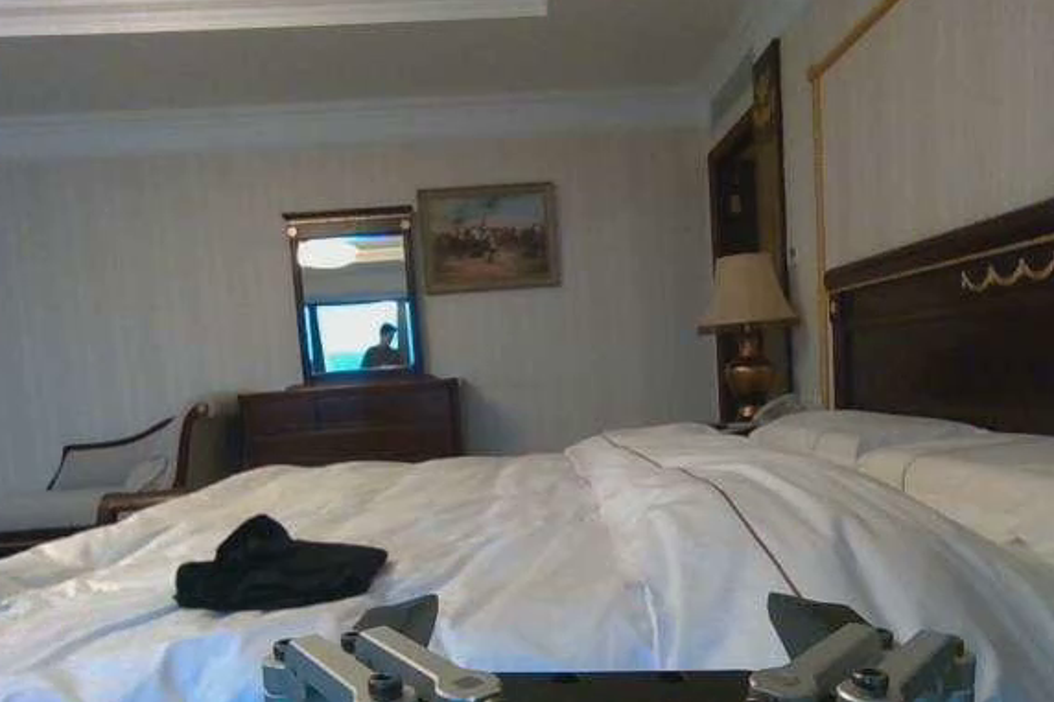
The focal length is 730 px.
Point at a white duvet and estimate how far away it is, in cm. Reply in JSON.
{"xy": [632, 551], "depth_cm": 101.6}
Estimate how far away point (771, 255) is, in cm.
331.3
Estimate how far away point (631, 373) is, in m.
4.391
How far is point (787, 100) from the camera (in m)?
3.071
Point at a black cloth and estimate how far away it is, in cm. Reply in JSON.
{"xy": [260, 570], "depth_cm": 102.0}
